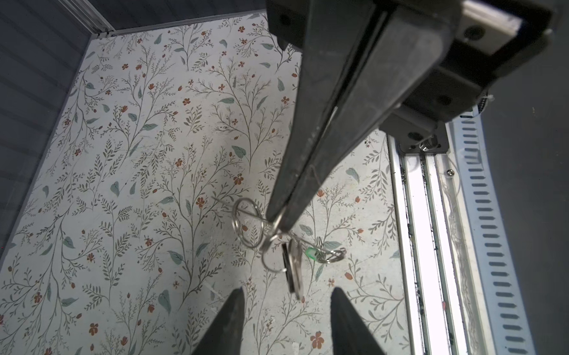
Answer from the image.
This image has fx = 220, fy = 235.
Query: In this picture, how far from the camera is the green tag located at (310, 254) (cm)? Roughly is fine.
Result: About 32 centimetres.
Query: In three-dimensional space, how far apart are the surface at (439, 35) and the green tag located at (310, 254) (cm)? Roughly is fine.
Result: Best guess: 29 centimetres.
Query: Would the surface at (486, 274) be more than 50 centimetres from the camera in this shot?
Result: no
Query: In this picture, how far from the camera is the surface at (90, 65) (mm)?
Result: Approximately 546 millimetres.
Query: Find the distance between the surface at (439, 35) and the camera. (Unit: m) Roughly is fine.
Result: Looks like 0.06 metres.
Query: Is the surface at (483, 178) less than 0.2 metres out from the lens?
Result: no
